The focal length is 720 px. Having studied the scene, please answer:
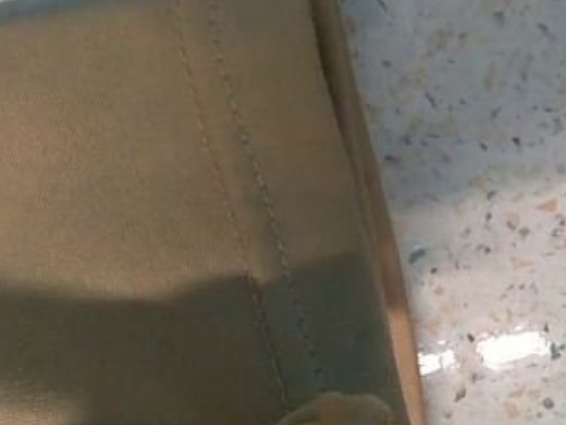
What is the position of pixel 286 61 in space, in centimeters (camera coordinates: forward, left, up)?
(11.2, -0.1, 2.3)

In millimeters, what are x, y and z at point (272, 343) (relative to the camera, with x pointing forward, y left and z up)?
(124, 2, -22)

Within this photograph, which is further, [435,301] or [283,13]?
[435,301]

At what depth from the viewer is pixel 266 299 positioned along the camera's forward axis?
0.123m

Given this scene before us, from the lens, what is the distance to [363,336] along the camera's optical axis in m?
0.123

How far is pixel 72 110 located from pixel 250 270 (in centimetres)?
3.8

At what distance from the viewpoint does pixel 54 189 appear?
0.393ft

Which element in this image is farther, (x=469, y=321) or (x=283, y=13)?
(x=469, y=321)

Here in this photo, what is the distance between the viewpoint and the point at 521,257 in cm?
13.0

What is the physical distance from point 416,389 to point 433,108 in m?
0.053

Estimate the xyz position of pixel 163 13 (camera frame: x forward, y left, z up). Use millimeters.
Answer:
(113, 18, 31)

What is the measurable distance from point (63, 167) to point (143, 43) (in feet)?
0.079

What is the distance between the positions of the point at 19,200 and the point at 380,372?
0.219ft

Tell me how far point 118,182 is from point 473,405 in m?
0.080

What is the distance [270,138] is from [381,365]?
0.044m

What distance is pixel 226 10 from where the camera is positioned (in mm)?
111

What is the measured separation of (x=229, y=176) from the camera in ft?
0.388

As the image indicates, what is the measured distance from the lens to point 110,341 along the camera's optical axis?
0.126 m

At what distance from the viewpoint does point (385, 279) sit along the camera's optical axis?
5.08 inches

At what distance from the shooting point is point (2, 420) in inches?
5.02
